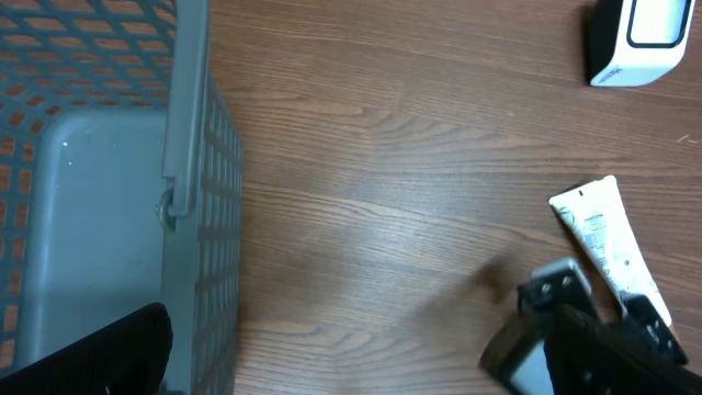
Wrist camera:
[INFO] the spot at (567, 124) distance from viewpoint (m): 0.483
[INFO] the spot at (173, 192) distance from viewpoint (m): 0.174
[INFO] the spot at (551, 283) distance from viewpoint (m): 0.343
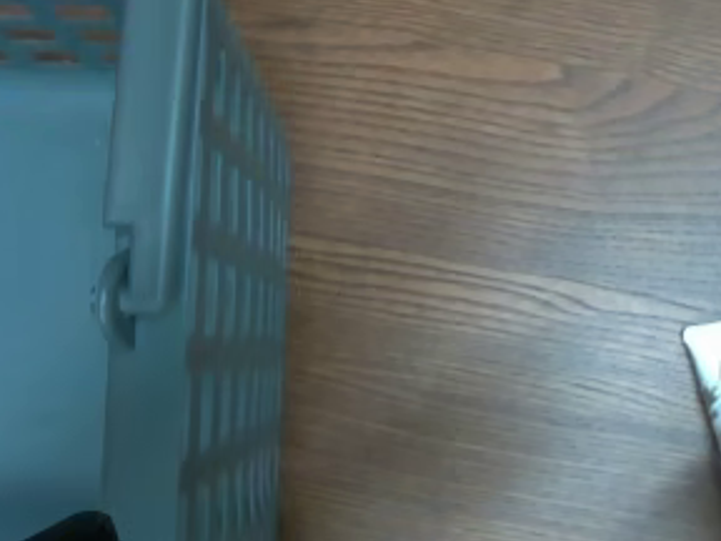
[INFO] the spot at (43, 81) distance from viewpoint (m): 0.489
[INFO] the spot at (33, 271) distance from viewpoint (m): 0.484
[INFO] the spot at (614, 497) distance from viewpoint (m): 0.430
